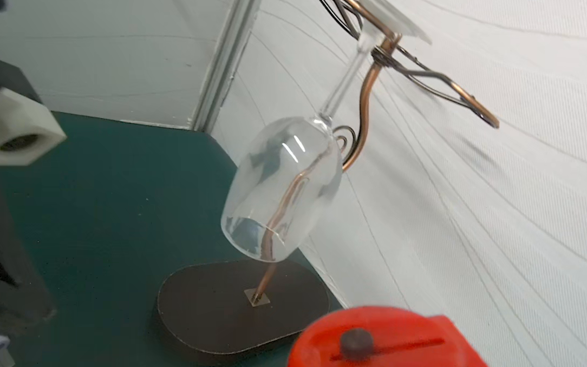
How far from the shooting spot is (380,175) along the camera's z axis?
0.514 meters

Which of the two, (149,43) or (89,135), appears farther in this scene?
(149,43)

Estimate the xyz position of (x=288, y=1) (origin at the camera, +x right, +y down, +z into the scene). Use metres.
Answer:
(0.000, -0.290, 0.664)

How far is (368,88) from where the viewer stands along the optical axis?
33.6 centimetres

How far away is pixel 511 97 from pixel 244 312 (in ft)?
1.263

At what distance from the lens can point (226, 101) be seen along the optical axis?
2.624ft

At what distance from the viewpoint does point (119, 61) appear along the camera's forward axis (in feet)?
2.220

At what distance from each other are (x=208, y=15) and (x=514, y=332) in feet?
2.229

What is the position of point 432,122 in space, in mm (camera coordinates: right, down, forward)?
(182, -73, 452)

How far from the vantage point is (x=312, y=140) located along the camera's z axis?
25.0 centimetres

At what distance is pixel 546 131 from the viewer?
0.351m

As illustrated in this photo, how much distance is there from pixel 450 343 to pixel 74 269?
434mm

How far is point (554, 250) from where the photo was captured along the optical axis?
34.7 cm

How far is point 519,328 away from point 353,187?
0.941 ft

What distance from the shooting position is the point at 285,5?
0.670 meters

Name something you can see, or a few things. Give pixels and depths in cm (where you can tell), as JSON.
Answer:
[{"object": "end cap", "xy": [391, 343], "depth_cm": 7.2}, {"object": "wine glass stand", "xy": [216, 315]}]

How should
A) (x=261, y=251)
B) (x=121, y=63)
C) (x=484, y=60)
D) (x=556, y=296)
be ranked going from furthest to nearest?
(x=121, y=63)
(x=484, y=60)
(x=556, y=296)
(x=261, y=251)

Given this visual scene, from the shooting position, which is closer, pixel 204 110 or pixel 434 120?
pixel 434 120
